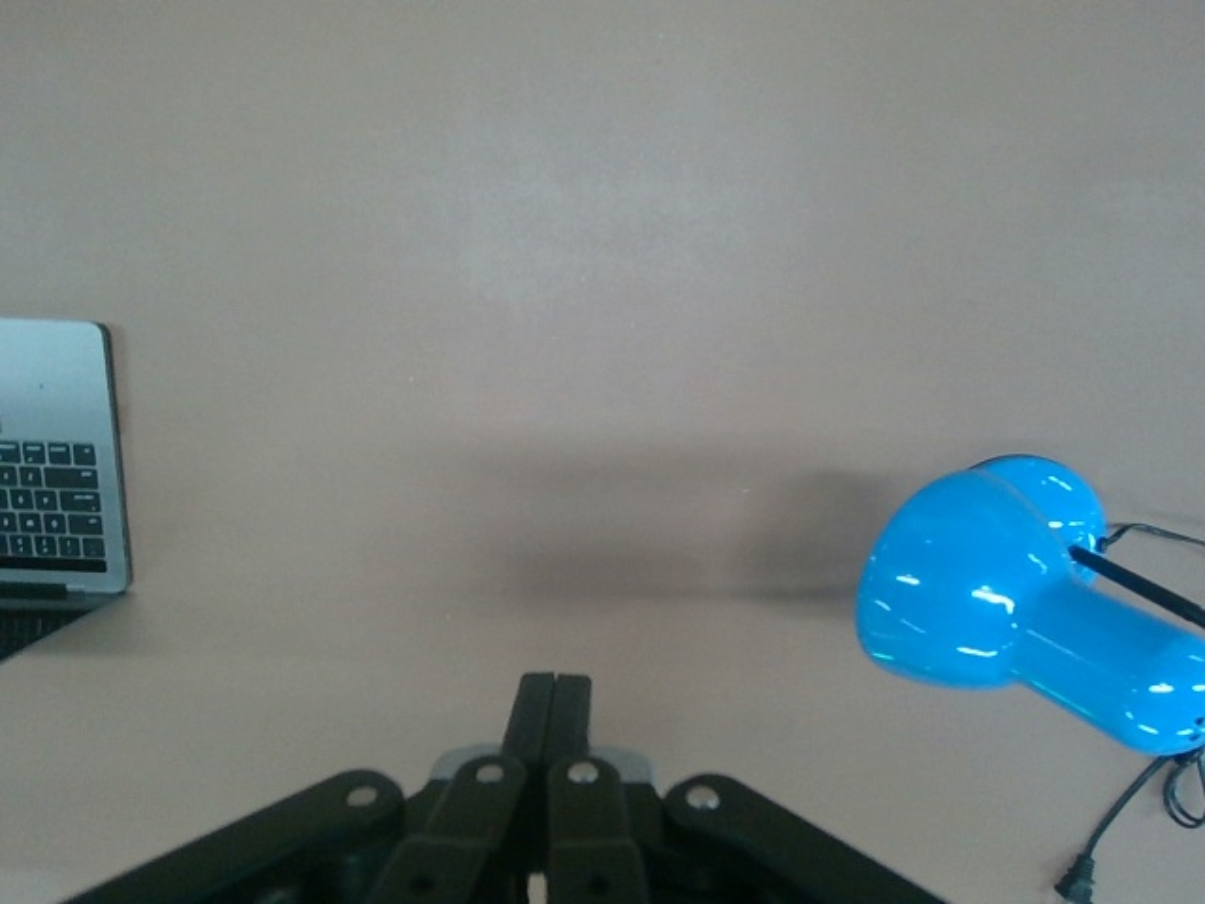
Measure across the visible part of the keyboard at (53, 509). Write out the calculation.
Actual size ≈ 10.3 cm
Endpoints: (53, 441), (53, 569)
Size in pixels = 569 - 441 = 128 px
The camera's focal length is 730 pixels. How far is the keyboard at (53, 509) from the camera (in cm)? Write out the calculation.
Distance = focal length · actual size / size in pixels = 730 · 10.3 / 128 = 58.7 cm
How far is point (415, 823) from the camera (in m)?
0.113
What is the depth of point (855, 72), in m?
0.510
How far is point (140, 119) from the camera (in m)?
0.514
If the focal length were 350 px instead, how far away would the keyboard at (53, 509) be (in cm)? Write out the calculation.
Distance = focal length · actual size / size in pixels = 350 · 10.3 / 128 = 28.2 cm
